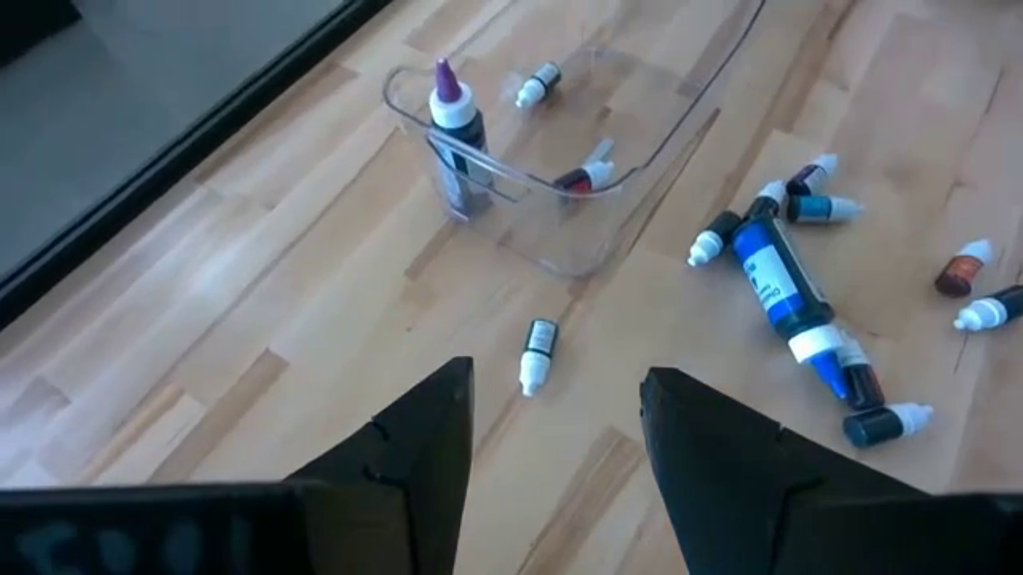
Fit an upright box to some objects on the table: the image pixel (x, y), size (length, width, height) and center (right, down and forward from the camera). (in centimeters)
- blue glue bottle: [793, 305], [11.7, 3.1, 3.4], [17.3, 1.4, 32.2] cm

